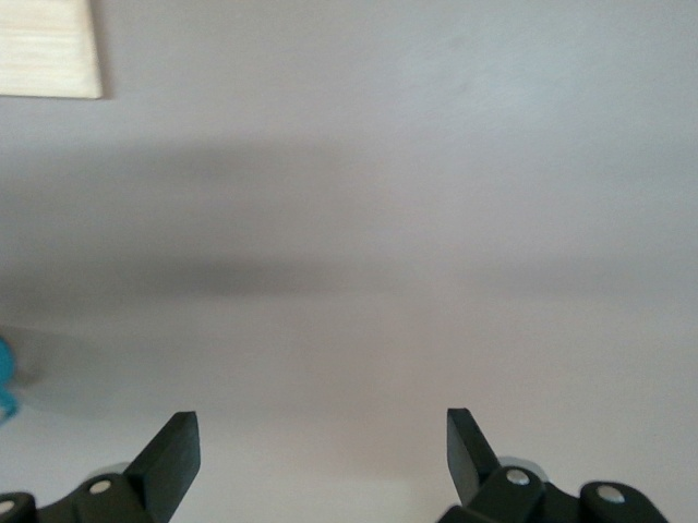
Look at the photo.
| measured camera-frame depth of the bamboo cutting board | 31 centimeters. |
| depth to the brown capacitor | Not in this picture. |
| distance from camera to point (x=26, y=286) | 38 centimeters. |
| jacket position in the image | No jacket visible. |
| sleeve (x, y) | Not in the image. |
